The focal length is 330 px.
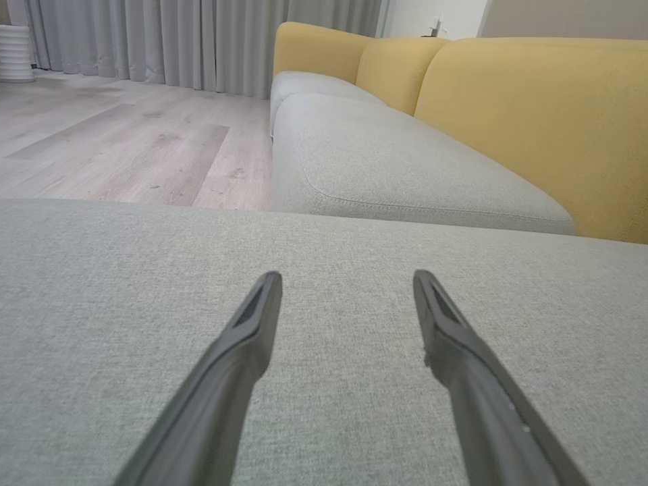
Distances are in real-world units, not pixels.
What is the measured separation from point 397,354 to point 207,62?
3.580 m

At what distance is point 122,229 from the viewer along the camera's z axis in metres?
0.272

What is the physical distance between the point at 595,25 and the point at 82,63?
367.2 centimetres

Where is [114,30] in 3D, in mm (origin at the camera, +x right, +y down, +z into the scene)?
(-1778, -1805, 2896)

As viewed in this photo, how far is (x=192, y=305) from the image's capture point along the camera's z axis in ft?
0.637

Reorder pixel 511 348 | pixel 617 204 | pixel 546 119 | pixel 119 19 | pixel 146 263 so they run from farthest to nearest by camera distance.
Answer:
pixel 119 19
pixel 546 119
pixel 617 204
pixel 146 263
pixel 511 348

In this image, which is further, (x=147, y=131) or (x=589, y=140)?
(x=147, y=131)

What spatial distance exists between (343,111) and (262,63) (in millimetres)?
2604

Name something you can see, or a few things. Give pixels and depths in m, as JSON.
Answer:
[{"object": "floor", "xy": [84, 148], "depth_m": 1.442}, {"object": "yellow backrest", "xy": [590, 127], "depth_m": 0.641}]

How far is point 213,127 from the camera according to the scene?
6.812 ft

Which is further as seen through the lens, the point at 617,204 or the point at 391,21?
the point at 391,21

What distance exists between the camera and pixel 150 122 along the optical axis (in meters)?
1.945

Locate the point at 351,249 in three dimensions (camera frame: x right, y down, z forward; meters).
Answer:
(0.023, 0.005, 0.278)

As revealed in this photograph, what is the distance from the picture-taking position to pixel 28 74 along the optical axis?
94.22 inches

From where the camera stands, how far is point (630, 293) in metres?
0.266

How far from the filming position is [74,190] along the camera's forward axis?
1.112 metres

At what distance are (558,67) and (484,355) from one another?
0.965m

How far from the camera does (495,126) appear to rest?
36.89 inches
